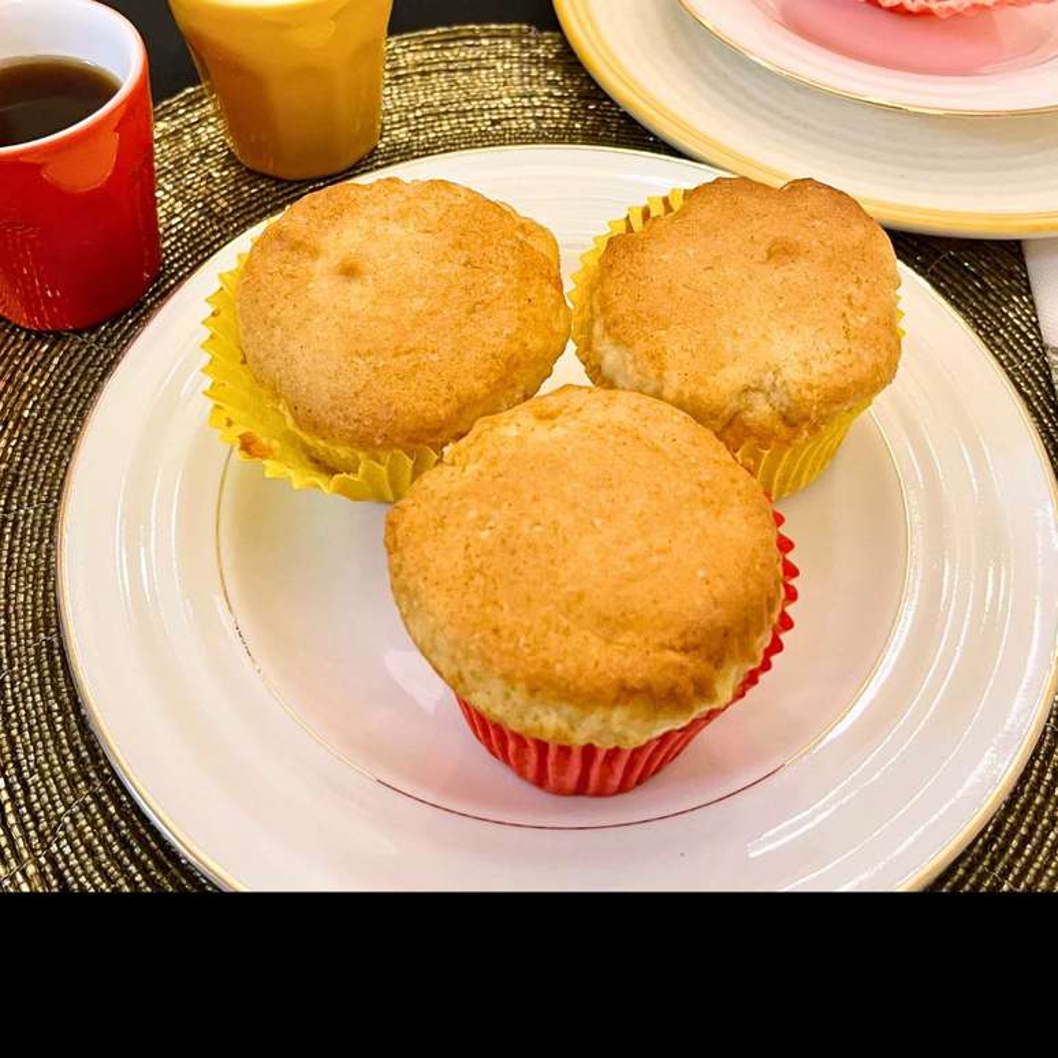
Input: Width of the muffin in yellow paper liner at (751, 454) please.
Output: 7.0 cm
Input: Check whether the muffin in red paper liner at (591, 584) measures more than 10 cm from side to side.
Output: no
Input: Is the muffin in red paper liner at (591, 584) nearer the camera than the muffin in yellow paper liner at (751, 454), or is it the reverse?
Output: the muffin in red paper liner
